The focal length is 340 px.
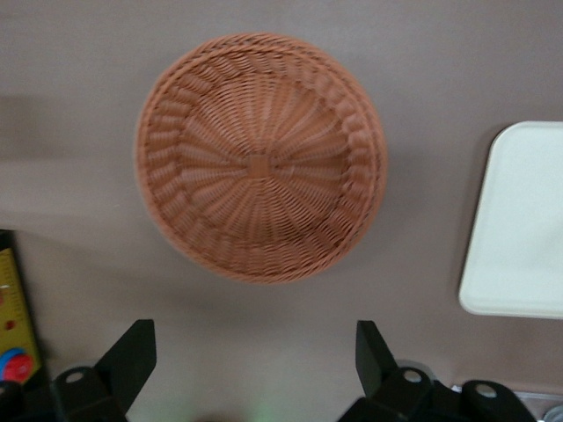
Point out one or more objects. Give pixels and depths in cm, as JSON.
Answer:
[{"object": "tray", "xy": [520, 220], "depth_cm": 44.2}, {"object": "basket", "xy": [260, 156], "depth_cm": 42.7}]

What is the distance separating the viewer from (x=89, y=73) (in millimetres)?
423

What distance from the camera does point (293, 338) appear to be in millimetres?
541

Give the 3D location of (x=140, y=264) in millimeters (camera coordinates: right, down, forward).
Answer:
(-218, 74, 515)

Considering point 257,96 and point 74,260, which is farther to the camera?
point 74,260

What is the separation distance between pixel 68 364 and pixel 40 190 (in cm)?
32.4

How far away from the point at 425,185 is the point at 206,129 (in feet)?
0.940

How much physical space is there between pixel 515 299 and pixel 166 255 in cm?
50.8

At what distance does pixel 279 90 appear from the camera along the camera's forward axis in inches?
15.68

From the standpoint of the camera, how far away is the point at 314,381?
1.863 feet

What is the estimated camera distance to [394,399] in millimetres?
93

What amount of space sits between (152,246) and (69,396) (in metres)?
0.429

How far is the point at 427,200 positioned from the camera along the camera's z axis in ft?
1.457

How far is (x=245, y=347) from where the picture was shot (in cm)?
55.5

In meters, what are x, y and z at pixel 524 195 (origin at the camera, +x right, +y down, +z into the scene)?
(0.306, -0.026, 0.431)

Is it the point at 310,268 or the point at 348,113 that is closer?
the point at 348,113

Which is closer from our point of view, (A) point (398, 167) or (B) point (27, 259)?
(A) point (398, 167)

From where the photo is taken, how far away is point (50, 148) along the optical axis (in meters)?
0.462
